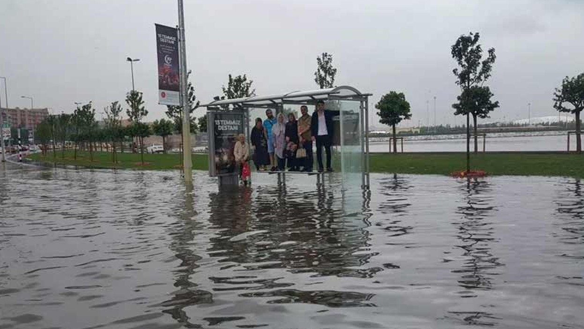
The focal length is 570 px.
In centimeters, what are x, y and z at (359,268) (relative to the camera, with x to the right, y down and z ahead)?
(80, 123, 679)

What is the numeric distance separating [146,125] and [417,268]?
57225mm

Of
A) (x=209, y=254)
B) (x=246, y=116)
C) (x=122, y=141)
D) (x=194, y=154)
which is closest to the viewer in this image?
(x=209, y=254)

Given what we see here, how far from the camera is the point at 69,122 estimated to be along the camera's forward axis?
64.4 metres

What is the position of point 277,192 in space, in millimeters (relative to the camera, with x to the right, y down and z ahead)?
(-429, 816, 16624)

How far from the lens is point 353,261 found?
7157mm

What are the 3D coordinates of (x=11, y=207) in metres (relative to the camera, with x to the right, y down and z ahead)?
(-7.22, 1.10, 14.71)

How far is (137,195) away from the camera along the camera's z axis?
55.4ft

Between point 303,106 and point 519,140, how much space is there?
6413cm

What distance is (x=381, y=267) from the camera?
22.3ft

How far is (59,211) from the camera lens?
13.4 metres

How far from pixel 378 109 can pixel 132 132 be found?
23.1 metres

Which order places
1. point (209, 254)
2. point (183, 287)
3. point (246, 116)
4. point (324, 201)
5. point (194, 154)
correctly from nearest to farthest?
point (183, 287) → point (209, 254) → point (324, 201) → point (246, 116) → point (194, 154)

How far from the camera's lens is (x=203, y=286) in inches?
243

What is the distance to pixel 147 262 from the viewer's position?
7460 mm

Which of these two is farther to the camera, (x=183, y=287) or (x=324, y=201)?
(x=324, y=201)

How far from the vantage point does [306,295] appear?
569cm

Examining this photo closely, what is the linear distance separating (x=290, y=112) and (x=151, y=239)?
993cm

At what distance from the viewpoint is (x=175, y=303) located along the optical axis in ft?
18.2

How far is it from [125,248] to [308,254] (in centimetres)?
282

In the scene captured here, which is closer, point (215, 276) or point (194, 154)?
point (215, 276)

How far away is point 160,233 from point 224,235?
46.7 inches

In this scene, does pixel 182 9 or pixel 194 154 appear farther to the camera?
pixel 194 154
